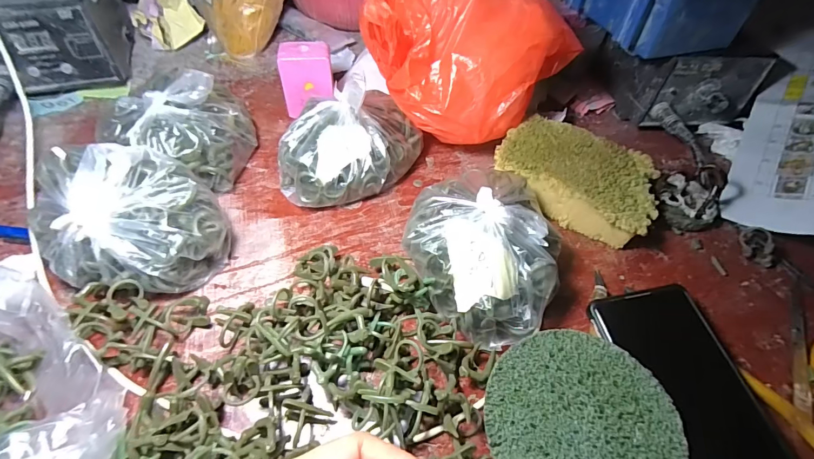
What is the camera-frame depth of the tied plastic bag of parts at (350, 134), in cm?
36.0
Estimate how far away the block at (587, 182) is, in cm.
36.9
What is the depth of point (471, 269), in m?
0.268
